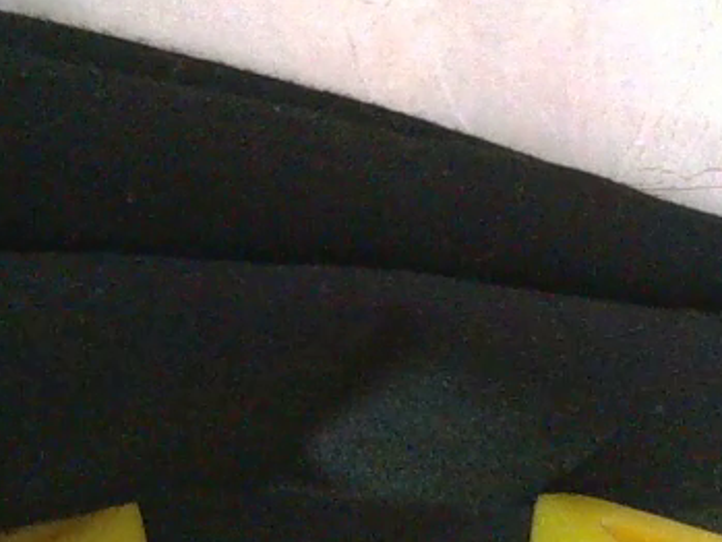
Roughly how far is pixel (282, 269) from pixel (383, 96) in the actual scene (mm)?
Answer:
24 mm
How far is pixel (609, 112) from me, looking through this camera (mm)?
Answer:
106 mm
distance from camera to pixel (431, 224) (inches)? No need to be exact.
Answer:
3 in
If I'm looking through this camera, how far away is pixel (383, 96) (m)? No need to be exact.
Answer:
0.09 m
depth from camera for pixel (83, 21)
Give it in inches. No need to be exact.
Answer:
3 in
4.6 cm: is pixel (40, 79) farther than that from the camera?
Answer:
yes
